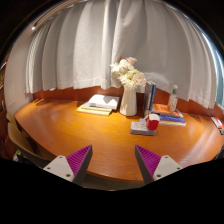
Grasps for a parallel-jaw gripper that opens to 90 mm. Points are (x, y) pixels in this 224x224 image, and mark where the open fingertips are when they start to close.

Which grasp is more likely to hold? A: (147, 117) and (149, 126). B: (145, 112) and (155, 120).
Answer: A

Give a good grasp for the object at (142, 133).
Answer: [[147, 117], [158, 126]]

